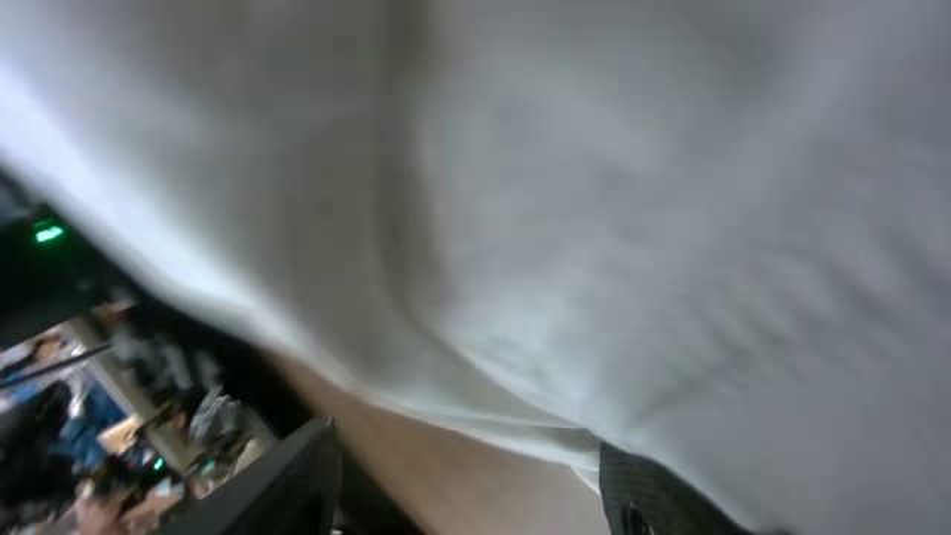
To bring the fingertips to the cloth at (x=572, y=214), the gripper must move 1.7 cm right, 4.5 cm up and 0.6 cm forward.
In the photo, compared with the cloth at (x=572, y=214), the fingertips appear lower.
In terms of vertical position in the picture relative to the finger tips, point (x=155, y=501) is further down.
